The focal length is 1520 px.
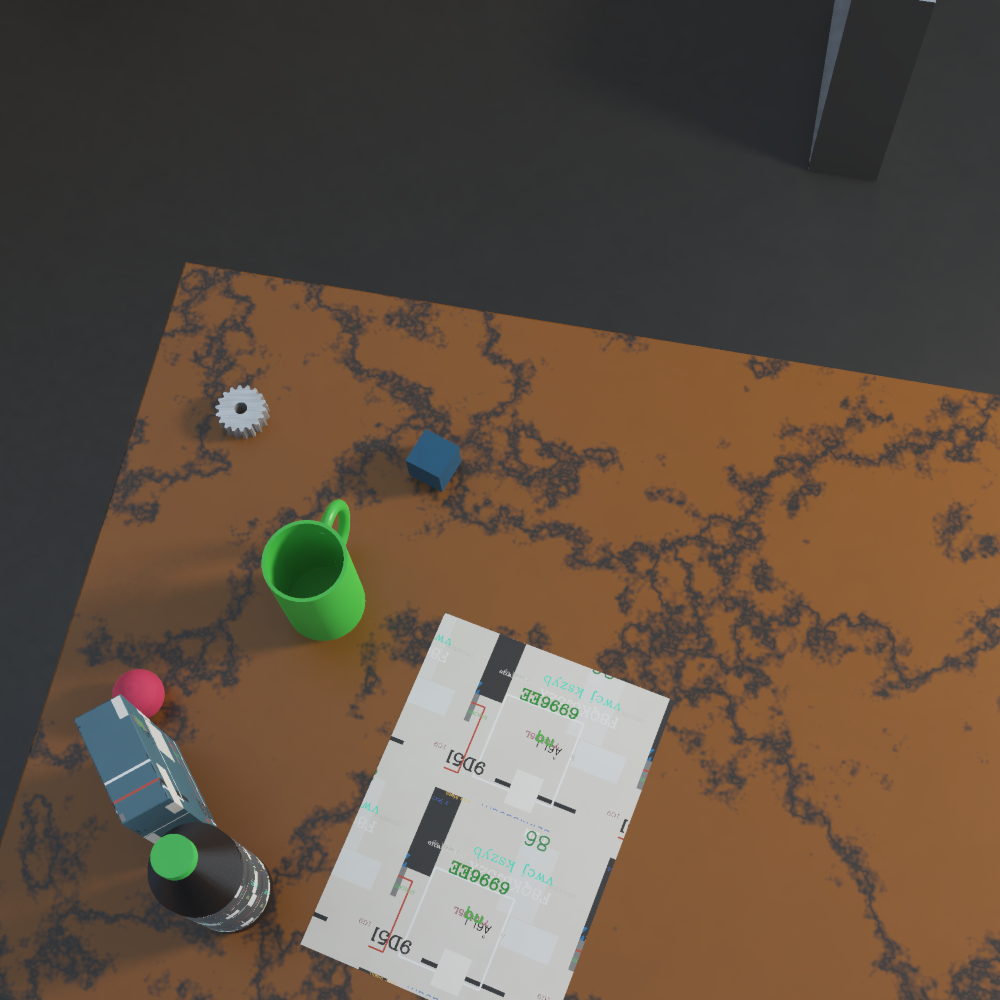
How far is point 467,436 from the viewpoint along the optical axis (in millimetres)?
1373

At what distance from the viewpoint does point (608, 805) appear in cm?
124.7

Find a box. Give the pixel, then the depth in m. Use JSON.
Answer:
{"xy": [141, 770], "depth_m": 1.099}

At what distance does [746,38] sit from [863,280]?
0.49m

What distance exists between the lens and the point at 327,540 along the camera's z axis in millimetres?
1260

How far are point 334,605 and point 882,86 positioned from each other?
1409 millimetres

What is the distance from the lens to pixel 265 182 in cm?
251.7

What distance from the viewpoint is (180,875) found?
1043mm

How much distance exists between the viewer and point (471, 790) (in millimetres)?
1257

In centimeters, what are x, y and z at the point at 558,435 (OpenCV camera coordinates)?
(5.3, -5.8, 136.9)

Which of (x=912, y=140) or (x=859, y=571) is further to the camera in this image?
(x=912, y=140)

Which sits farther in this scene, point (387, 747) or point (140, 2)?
point (140, 2)

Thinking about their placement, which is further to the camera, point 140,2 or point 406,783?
point 140,2

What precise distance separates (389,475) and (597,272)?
3.766 ft

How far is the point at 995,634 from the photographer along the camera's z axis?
128.5 cm

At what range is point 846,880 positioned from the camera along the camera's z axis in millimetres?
1218

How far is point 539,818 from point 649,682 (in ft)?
0.48

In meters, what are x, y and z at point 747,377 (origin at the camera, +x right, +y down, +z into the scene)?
(0.225, -0.111, 1.382)
